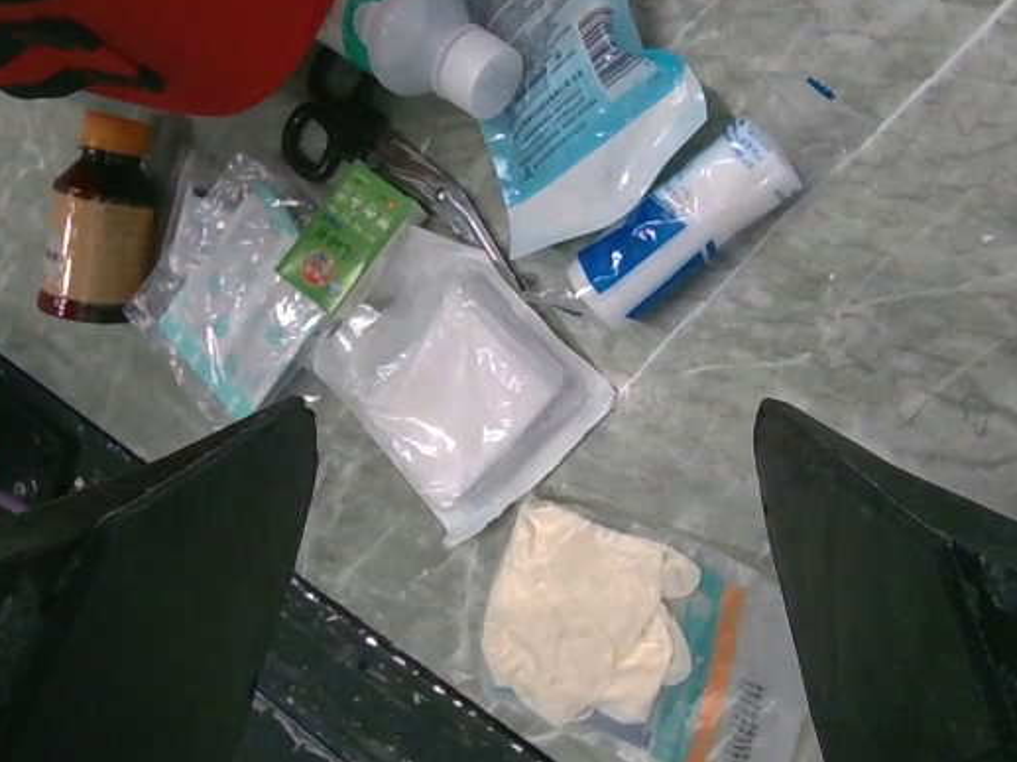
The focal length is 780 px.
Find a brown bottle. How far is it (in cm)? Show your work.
Pixel: (103, 195)
Edge pixels: (87, 322), (116, 117)
Span in the image = √((116 - 87)² + (322 - 117)²) = 207 px
Physical span ≈ 9.9 cm
Distance = focal length · physical span / span in the image = 780 · 9.9 / 207 = 37.3 cm
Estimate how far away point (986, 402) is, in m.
0.244
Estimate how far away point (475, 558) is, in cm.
32.5
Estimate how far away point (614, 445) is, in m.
0.296
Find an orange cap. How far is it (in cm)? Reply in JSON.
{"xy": [111, 134], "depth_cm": 36.6}
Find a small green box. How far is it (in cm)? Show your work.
Pixel: (339, 245)
Edge pixels: (305, 295), (389, 186)
Span in the image = √((389 - 305)² + (295 - 186)²) = 138 px
Physical span ≈ 5.7 cm
Distance = focal length · physical span / span in the image = 780 · 5.7 / 138 = 32.2 cm
